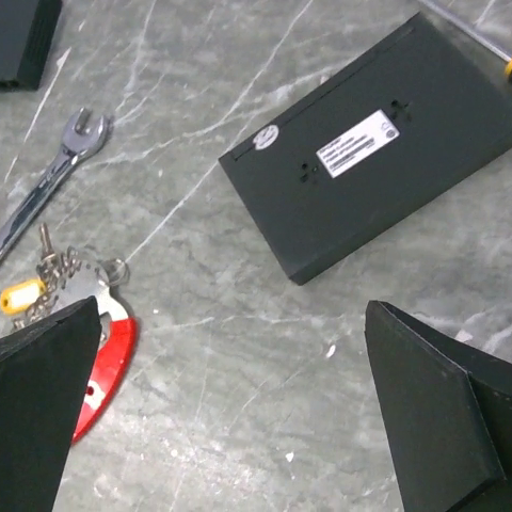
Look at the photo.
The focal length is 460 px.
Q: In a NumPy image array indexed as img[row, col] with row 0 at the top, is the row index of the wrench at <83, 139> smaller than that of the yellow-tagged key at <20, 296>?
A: yes
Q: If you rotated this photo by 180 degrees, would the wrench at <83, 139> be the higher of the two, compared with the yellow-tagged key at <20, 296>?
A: no
